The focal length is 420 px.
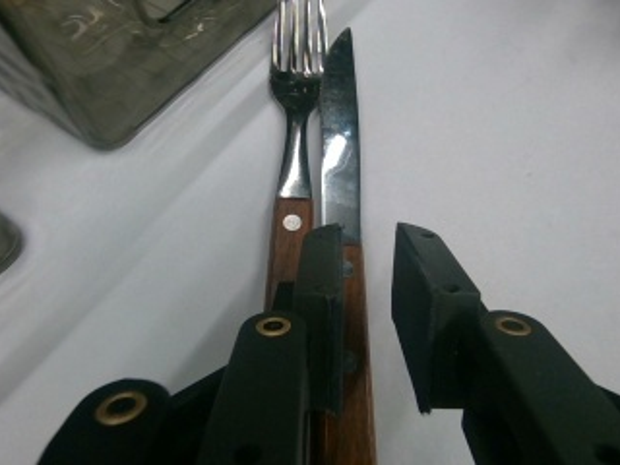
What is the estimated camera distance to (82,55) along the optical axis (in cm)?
12.6

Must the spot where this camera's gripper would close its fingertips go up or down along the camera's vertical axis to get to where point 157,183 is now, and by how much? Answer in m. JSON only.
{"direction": "up", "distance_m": 0.025}

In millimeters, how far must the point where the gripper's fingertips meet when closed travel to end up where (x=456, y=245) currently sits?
46

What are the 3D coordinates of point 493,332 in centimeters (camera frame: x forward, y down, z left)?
(6.7, 1.6, -3.0)

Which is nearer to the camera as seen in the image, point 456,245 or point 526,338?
point 526,338

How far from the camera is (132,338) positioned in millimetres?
127

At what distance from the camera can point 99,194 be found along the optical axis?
150 mm

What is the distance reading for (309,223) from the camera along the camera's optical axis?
129 mm

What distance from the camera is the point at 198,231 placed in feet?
0.47

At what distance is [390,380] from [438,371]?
49 millimetres

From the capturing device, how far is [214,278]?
5.37 inches

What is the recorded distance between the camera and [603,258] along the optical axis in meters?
0.14

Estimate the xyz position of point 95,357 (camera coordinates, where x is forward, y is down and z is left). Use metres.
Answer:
(0.125, 0.036, 0.062)

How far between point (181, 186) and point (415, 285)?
0.326 feet

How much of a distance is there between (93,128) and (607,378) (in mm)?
184

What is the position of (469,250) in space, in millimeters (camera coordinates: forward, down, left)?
(142, 6, -55)

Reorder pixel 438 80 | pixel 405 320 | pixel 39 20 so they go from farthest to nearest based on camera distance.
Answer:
pixel 438 80 > pixel 39 20 > pixel 405 320

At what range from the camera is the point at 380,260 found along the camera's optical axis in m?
0.13

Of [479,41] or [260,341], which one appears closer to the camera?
[260,341]

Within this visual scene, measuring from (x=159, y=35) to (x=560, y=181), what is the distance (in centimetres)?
15.5

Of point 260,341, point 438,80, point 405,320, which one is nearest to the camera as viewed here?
point 260,341

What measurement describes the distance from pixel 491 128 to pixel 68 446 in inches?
6.62

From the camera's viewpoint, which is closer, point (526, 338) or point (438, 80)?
point (526, 338)

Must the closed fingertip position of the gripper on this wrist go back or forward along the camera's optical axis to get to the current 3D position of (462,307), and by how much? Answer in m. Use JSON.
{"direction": "back", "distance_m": 0.040}

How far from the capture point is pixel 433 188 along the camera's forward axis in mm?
153

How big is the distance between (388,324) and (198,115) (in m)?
0.11

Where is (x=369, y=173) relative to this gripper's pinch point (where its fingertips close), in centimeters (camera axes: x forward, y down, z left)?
(4.3, -3.0, -0.7)
